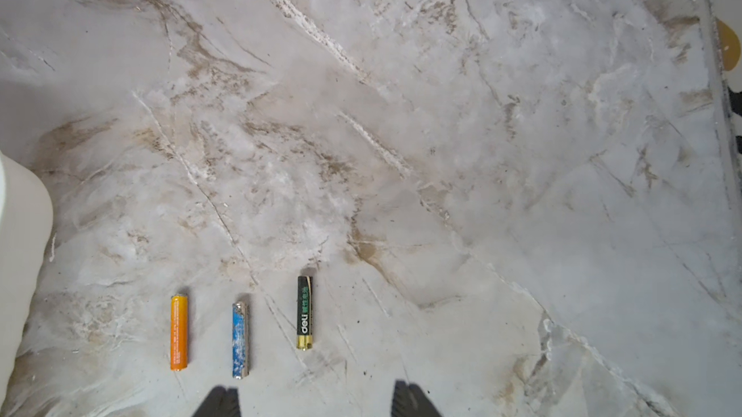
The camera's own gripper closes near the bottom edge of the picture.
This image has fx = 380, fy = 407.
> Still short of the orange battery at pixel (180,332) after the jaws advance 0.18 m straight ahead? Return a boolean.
False
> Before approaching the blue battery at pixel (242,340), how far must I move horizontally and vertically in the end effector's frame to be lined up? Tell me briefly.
Shift 5.0 cm to the left and 10.3 cm down.
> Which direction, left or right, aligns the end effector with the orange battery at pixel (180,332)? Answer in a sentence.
To line up with the orange battery at pixel (180,332), the gripper must shift left.
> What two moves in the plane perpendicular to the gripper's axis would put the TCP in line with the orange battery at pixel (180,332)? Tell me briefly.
It's 9.0 cm to the left and 9.9 cm down.
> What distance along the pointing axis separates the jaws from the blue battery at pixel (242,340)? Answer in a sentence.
Measured along the approach axis, the fingertips are short of the blue battery at pixel (242,340) by 11.5 cm.
